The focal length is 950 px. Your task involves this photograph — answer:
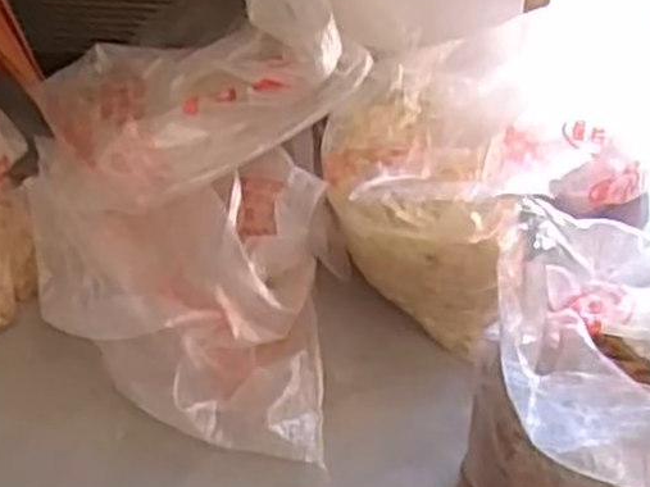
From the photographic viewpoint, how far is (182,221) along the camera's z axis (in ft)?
5.176

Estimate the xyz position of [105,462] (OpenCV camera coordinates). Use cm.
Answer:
(-34.8, 34.8, 152.3)

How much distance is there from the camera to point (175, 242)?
157.2 centimetres

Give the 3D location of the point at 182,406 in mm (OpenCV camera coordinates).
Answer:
(-221, 255, 1486)

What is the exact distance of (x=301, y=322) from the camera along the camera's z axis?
1.616 metres

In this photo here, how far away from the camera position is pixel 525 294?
123.7cm

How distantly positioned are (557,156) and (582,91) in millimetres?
1168

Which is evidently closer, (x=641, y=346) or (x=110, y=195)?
(x=641, y=346)

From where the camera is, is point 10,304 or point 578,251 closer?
point 578,251

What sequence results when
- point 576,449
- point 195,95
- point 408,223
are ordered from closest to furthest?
point 576,449 → point 408,223 → point 195,95

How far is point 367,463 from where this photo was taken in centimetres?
145.6

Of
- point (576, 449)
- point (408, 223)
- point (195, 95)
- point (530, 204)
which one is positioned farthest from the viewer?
point (195, 95)

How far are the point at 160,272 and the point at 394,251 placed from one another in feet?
1.254

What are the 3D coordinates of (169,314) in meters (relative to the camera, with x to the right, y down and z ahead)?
(-0.249, 0.115, 1.547)

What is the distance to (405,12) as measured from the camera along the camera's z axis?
1677mm

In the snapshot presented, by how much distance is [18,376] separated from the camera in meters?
1.629

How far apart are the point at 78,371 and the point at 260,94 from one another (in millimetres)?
561

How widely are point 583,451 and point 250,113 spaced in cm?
82.5

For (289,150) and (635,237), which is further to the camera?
(289,150)

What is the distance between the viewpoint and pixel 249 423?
1.493 meters

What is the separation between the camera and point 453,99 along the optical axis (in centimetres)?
160.0

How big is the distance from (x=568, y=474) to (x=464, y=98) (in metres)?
0.677

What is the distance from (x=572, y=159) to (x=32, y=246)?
93.1 cm
